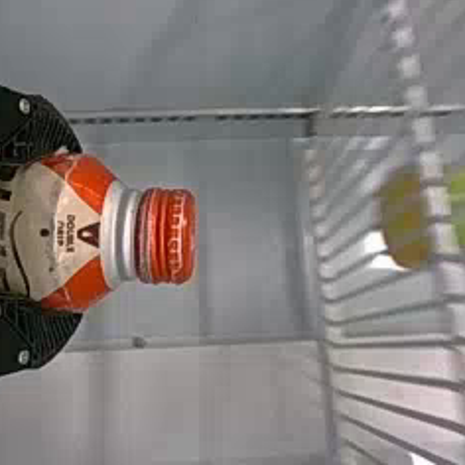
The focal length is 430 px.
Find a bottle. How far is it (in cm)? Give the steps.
Location: (40, 233)
Edge pixels: (26, 166), (26, 296)
Apparent size = 296 - 166 = 130 px
Actual size ≈ 4.6 cm
Depth = focal length * actual size / apparent size = 430 * 4.6 / 130 = 15.2 cm
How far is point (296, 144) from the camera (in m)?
0.39
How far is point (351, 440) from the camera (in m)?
0.31
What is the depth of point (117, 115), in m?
0.35
